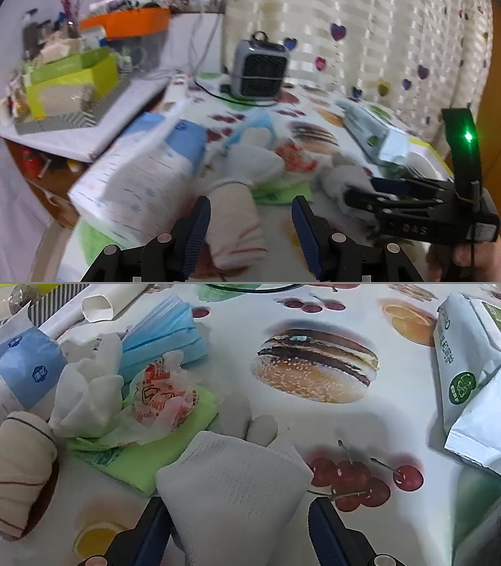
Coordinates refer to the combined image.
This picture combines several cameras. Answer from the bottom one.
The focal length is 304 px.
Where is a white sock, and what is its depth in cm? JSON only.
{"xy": [234, 506], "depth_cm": 10.9}
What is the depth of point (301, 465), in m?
0.12
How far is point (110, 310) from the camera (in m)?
0.31
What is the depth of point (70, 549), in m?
0.15
